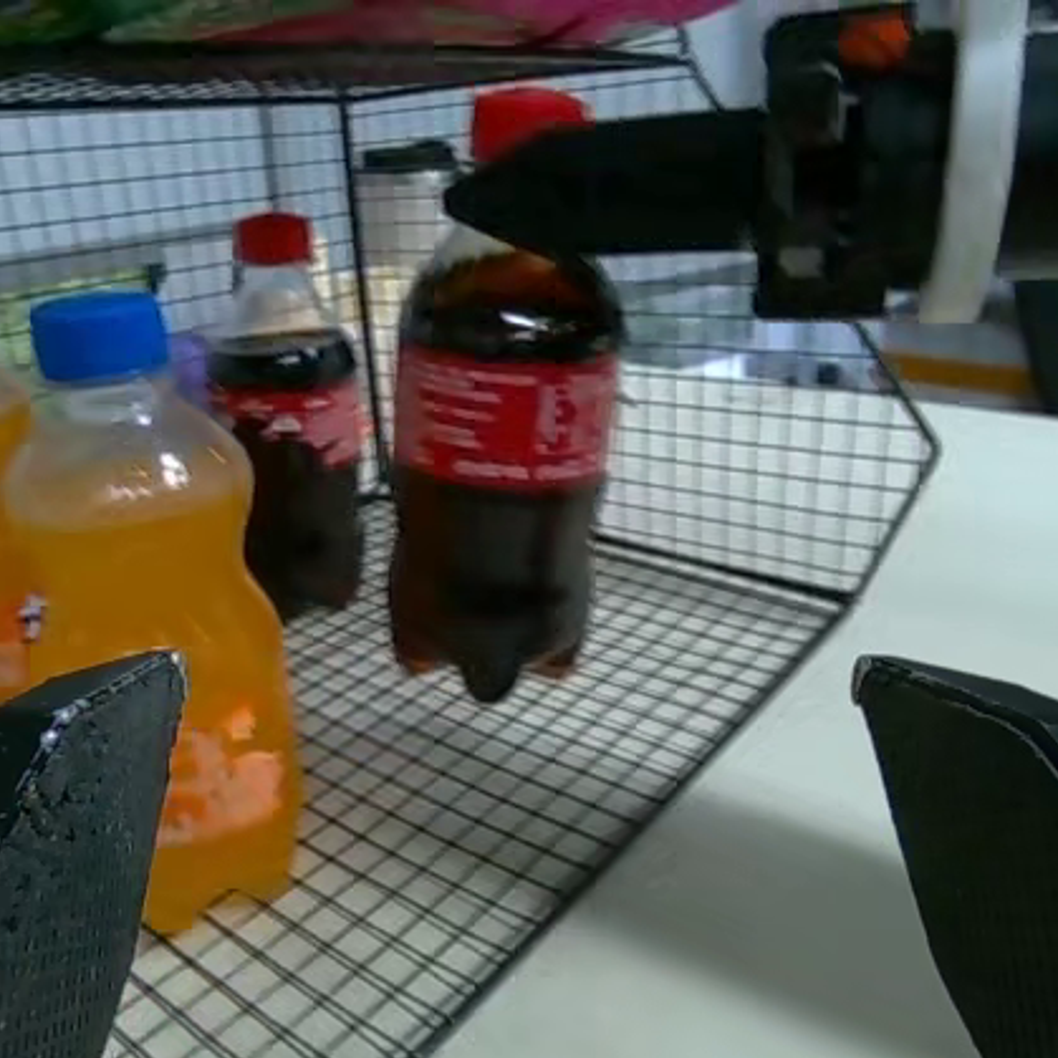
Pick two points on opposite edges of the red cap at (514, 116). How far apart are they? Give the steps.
Real size ≈ 2.4 cm
Opposite edges: (469, 133), (569, 96)
Apparent size = √((569 − 469)² + (133 − 96)²) = 107 px
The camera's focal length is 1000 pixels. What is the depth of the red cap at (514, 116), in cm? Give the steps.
Depth = focal length × real size ÷ apparent size = 1000 × 2.4 ÷ 107 = 22.4 cm
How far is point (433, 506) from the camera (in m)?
0.263
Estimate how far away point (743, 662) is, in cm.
36.7
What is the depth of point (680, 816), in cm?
29.4
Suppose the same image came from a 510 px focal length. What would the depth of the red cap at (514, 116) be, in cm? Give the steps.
Depth = focal length × real size ÷ apparent size = 510 × 2.4 ÷ 107 = 11.4 cm
